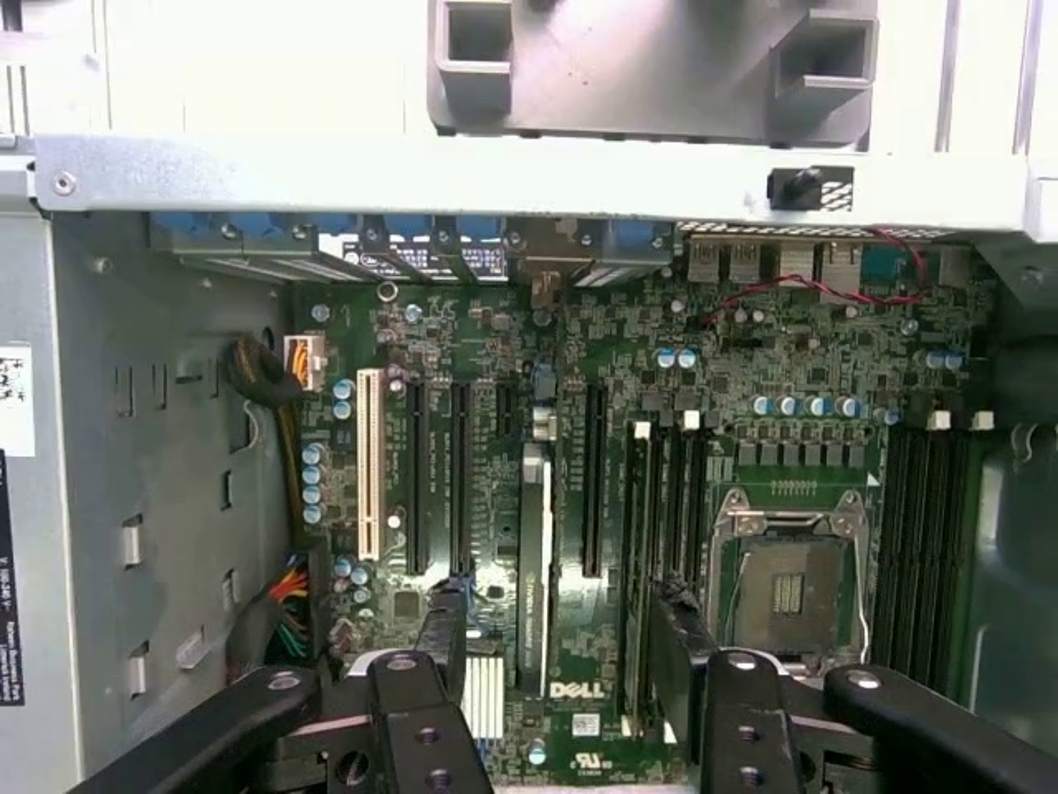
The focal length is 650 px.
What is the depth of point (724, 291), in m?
0.295
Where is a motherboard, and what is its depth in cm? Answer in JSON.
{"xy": [619, 437], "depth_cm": 30.1}
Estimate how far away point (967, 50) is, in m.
0.306
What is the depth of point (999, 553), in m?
0.300
